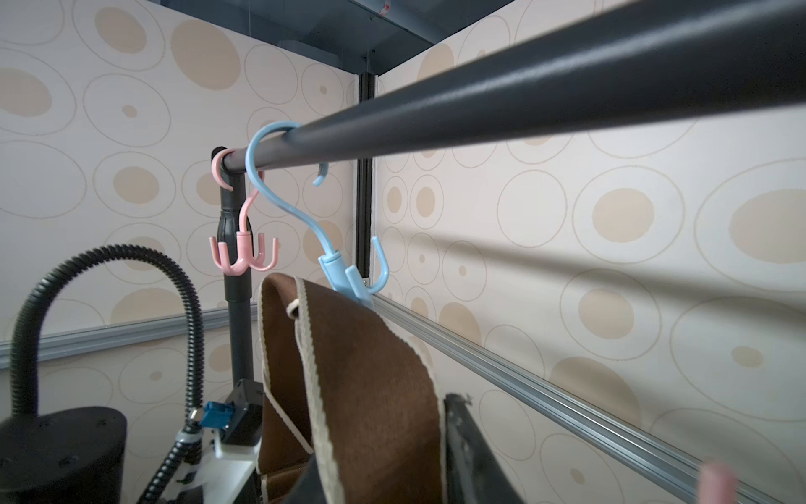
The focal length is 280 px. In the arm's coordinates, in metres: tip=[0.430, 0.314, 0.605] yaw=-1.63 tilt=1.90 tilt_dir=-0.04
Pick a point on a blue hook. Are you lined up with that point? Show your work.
Blue hook: pixel (348, 271)
Where the gripper would land if lowered vertically: (403, 411)
Error right in the picture: about -0.029 m
Error up in the picture: about 0.048 m
Picture right, in the arm's axes = (cos(yaw), sin(yaw)) = (cos(-1.63), sin(-1.63)) = (-0.059, -0.998)
Picture up, in the arm's axes = (-sin(yaw), cos(yaw)) = (0.998, -0.059)
Move = error right * picture right + error up * picture up = -0.029 * (-0.059, -0.998) + 0.048 * (0.998, -0.059) = (0.050, 0.026) m
New position = tip + move = (0.430, 0.314) + (0.050, 0.026) = (0.480, 0.340) m
Distance to move = sqrt(0.050^2 + 0.026^2) = 0.056 m
Lined up (within 0.02 m)? 0.056 >= 0.02, so no
